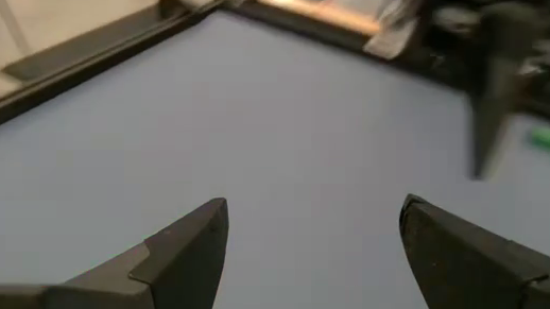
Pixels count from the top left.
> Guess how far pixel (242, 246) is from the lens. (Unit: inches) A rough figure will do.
12 in.
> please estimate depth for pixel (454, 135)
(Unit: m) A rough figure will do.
Estimated at 0.45 m.
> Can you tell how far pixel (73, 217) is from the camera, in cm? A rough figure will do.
It's about 30 cm away.
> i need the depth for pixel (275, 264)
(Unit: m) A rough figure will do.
Roughly 0.29 m.
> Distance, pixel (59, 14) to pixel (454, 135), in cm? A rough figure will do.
About 298 cm apart.
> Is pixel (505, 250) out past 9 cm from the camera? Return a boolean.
false
